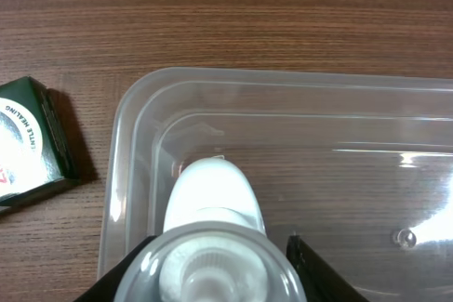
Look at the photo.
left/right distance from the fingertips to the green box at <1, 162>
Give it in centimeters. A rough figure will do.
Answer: 12 centimeters to the left
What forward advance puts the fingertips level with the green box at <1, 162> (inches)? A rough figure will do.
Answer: 3 inches
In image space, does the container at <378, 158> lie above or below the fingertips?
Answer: Above
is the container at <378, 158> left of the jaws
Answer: No
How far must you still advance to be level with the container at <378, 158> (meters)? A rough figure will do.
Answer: 0.11 meters
